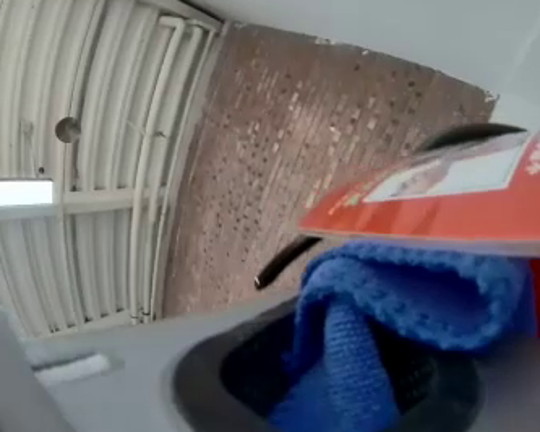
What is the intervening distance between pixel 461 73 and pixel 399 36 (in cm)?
36.2

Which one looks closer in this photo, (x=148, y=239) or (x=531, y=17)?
(x=531, y=17)

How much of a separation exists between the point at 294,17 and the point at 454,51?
3.073ft

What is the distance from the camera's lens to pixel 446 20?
0.48 m

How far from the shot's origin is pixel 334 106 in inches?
52.54

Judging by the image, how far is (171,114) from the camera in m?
2.01

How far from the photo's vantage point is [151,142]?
2047 millimetres

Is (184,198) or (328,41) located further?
(184,198)

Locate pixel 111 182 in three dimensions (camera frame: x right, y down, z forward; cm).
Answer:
(-157.2, -27.2, 233.6)

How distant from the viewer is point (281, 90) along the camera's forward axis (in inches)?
61.89

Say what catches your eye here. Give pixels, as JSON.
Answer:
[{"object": "cloth", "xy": [381, 314]}, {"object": "tag", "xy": [495, 184]}]

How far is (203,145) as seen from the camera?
2.21 m

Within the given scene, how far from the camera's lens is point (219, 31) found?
6.164 ft

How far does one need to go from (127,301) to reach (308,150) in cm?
323.8

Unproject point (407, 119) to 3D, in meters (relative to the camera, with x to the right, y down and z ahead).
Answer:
(0.706, -0.496, 1.073)

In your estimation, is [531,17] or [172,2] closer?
[531,17]

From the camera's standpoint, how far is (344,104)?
50.93 inches

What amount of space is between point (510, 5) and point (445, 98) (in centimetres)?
74.2
